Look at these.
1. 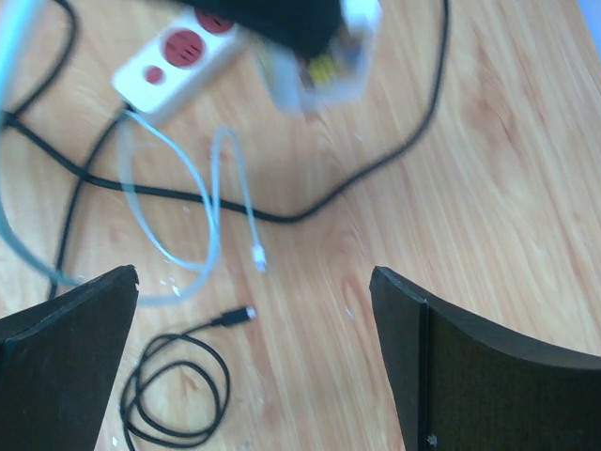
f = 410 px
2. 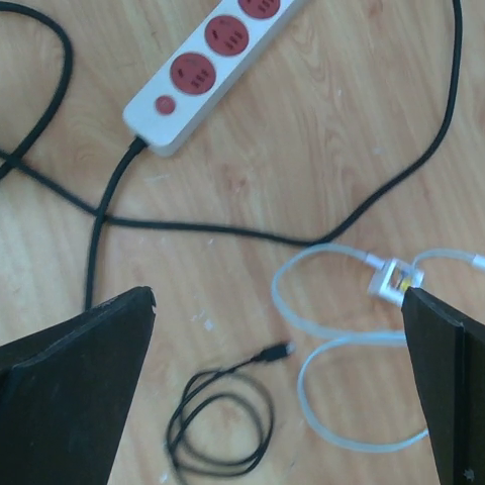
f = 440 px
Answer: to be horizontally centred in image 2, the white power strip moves right.
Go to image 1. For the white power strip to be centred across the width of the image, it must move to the right.
